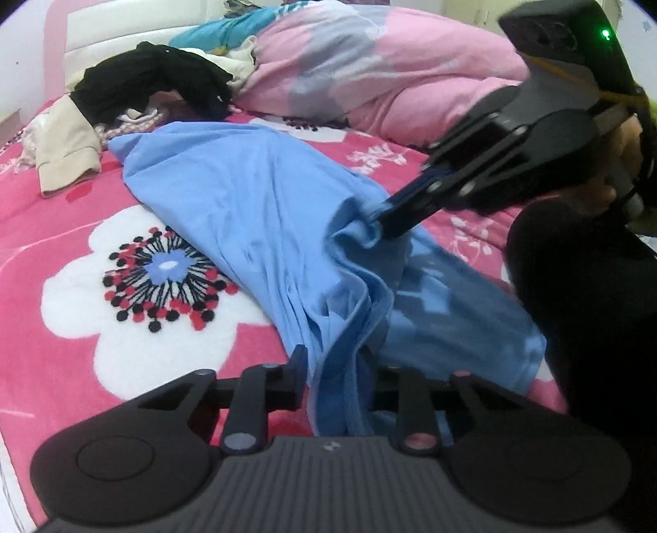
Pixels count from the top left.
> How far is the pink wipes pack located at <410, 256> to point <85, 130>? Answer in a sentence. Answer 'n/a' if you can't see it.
n/a
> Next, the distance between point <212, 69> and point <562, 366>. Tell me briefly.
About 67.2 cm, straight-line.
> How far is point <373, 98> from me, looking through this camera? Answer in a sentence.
I'd say 43.9 cm.
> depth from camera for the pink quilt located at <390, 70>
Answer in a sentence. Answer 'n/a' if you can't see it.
It's roughly 39.1 cm from the lens.
